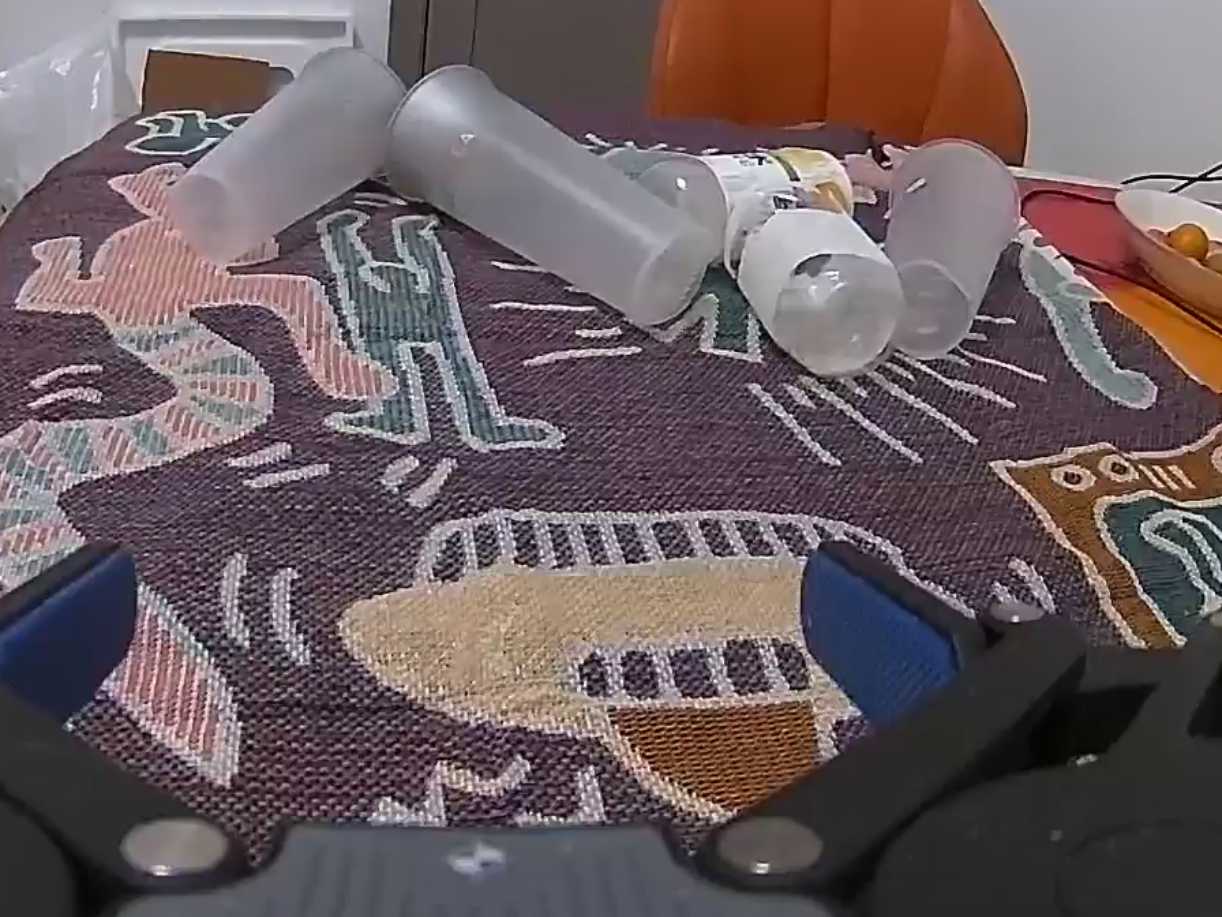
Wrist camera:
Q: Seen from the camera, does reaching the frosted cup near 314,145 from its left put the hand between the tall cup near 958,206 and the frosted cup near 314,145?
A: No
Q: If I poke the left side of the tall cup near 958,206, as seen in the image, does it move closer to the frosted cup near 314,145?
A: No
